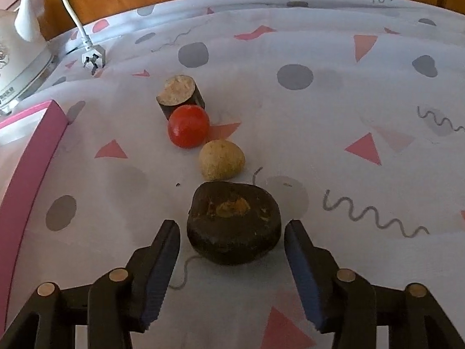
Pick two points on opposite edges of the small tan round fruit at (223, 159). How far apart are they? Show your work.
Physical size ≈ 2.7 cm
Edge pixels: (199, 163), (244, 156)
Size in pixels = √((244 − 199)² + (163 − 156)²) = 46 px
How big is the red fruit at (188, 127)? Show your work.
Physical size ≈ 3.0 cm
Edge pixels: (188, 105), (188, 148)
Size in pixels = 148 − 105 = 43 px
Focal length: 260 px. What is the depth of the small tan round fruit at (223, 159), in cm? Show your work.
Distance = focal length × physical size ÷ size in pixels = 260 × 2.7 ÷ 46 = 15.3 cm
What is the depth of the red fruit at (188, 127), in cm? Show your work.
Distance = focal length × physical size ÷ size in pixels = 260 × 3.0 ÷ 43 = 18.1 cm
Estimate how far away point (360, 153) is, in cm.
15.3
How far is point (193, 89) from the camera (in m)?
0.185
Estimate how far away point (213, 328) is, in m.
0.102
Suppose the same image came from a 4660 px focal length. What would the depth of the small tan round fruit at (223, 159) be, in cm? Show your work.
Distance = focal length × physical size ÷ size in pixels = 4660 × 2.7 ÷ 46 = 273.5 cm
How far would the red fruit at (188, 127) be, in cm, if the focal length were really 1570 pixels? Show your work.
Distance = focal length × physical size ÷ size in pixels = 1570 × 3.0 ÷ 43 = 109.5 cm
